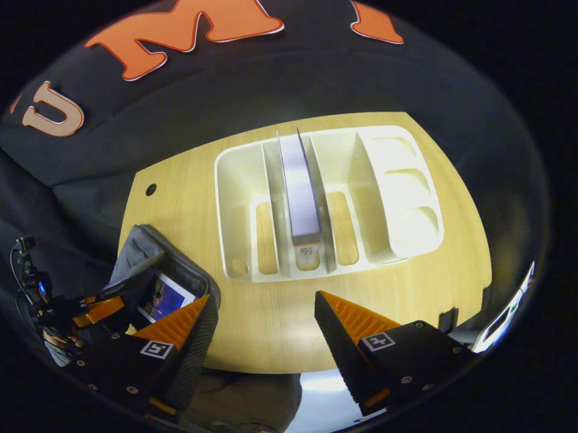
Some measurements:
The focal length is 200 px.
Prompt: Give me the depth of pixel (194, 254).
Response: 43.2 cm

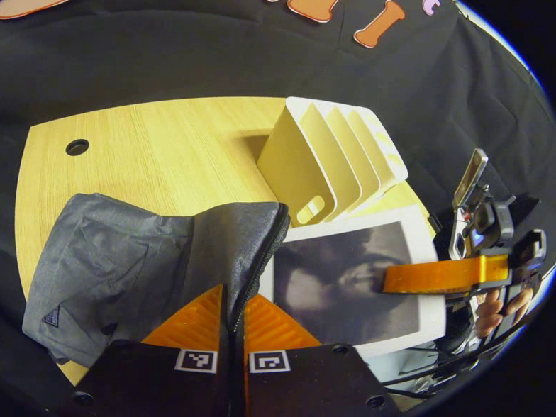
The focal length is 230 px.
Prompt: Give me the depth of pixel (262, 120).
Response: 63.0 cm

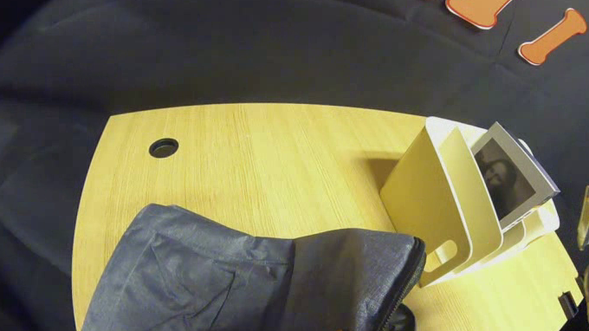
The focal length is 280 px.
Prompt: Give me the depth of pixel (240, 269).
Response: 31.7 cm

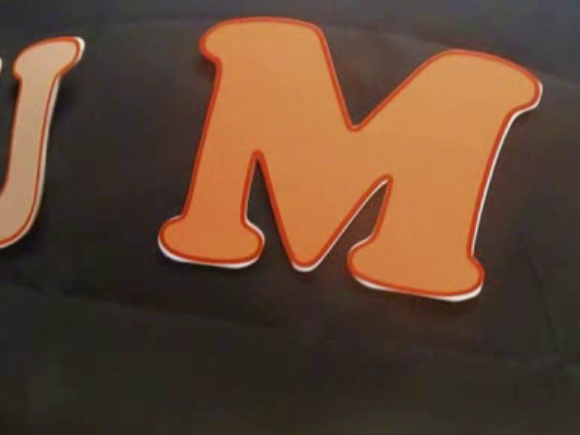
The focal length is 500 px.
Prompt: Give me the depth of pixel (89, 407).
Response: 61.6 cm

